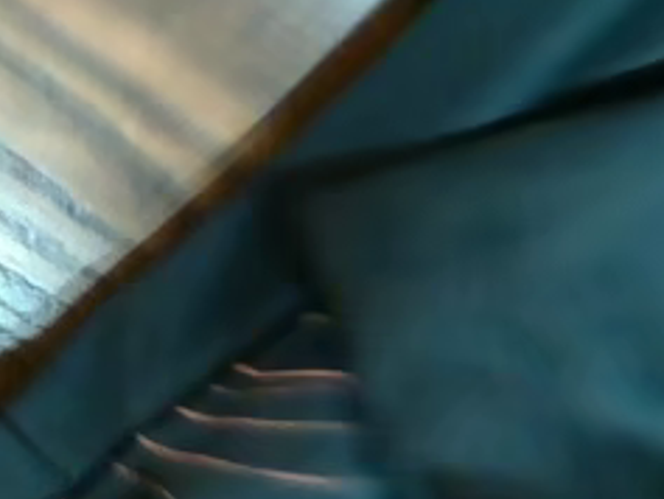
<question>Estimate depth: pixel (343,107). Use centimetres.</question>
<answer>Around 10.0 cm.</answer>
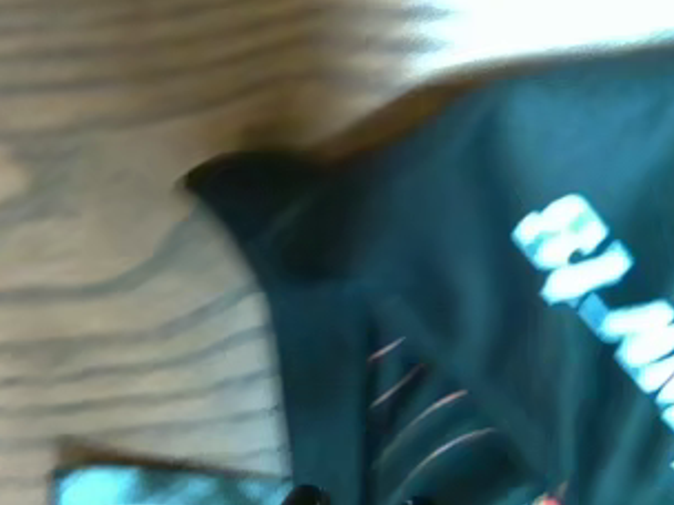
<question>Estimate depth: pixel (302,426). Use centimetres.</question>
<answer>Around 12.8 cm.</answer>
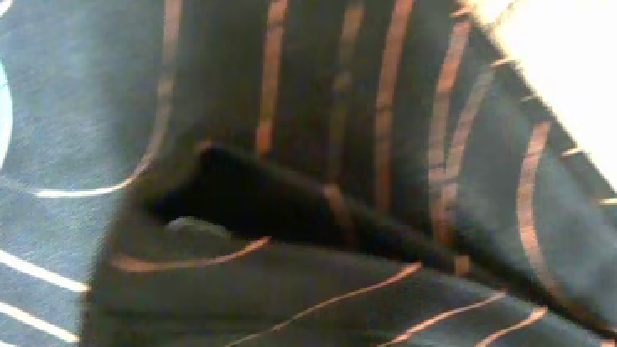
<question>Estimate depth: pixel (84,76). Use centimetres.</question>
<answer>Around 8.1 cm.</answer>
